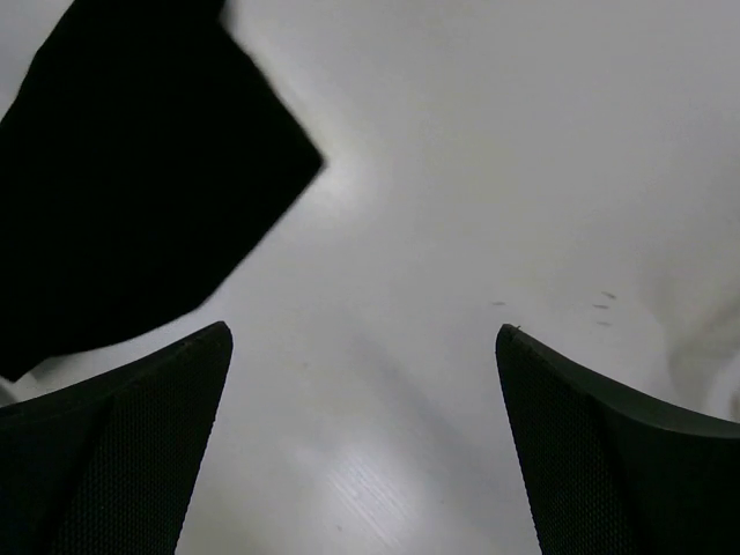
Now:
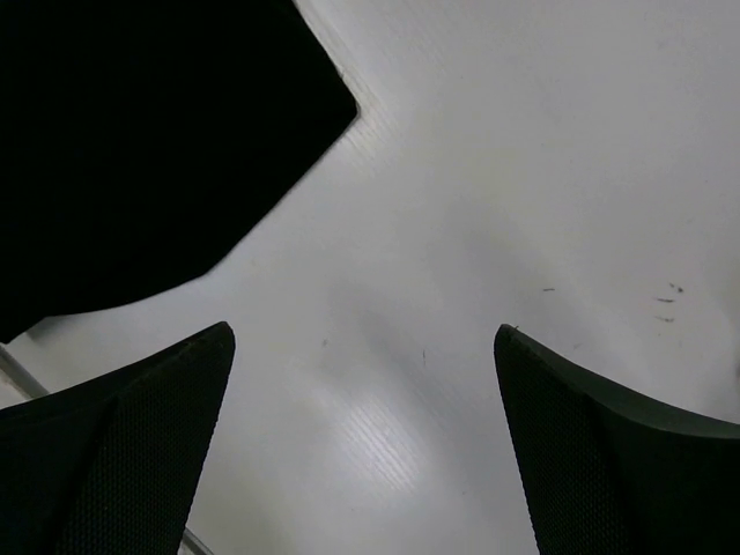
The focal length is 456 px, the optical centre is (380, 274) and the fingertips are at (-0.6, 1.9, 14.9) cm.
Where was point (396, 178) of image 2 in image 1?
[359, 216]
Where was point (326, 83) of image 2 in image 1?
[294, 141]
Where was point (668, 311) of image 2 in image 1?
[604, 316]
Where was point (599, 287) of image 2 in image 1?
[542, 299]
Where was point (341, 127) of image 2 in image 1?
[309, 176]
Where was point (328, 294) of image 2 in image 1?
[307, 320]
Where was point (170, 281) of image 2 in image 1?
[163, 317]
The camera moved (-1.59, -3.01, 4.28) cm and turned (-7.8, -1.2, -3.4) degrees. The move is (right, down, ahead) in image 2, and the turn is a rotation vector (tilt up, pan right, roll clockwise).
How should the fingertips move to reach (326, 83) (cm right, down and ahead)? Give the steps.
Same point in image 1: (294, 141)
Lens distortion: small
Corrected for the turn = (294, 141) rotated by (7.8, 1.2, 3.4) degrees = (310, 66)
Disparity in y = 66 - 83 = -17 px
Pixels from centre = 66 - 274 = -208 px
Depth = (focal length * move down - pixels from centre * move ahead) / disparity = (456 * (-3.01) - (-208) * 4.28) / (-17) = (-1372.56 - (-890.24)) / (-17) = -482.32 / (-17) = 28.4 cm
Right of the camera = (x - centre x) * depth / focal length = (326 - 380) * 28.4 / 456 = -3.4 cm
Down from the camera = (y - centre y) * depth / focal length = (83 - 274) * 28.4 / 456 = -11.9 cm
From the fingertips = (right, down, depth) - fingertips = (-3.4, -11.9, 28.4) - (-0.6, 1.9, 14.9) = (-2.8, -13.8, 13.5) cm
Between the fingers? no
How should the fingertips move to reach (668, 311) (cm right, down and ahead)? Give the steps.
Same point in image 1: (604, 316)
Lens distortion: small
Corrected for the turn = (604, 316) rotated by (7.8, 1.2, 3.4) degrees = (614, 268)
Disparity in x = 614 - 668 = -54 px
Pixels from centre = 614 - 380 = 234 px
Depth = (focal length * move right - pixels from centre * move ahead) / disparity = (456 * (-1.59) - 234 * 4.28) / (-54) = (-725.04 - 1001.52) / (-54) = -1726.56 / (-54) = 32.0 cm
Right of the camera ≈ 20.6 cm
Down from the camera ≈ 2.7 cm
From the fingertips = (right, down, depth) - fingertips = (20.6, 2.7, 32.0) - (-0.6, 1.9, 14.9) = (21.2, 0.8, 17.1) cm
Between the fingers? no
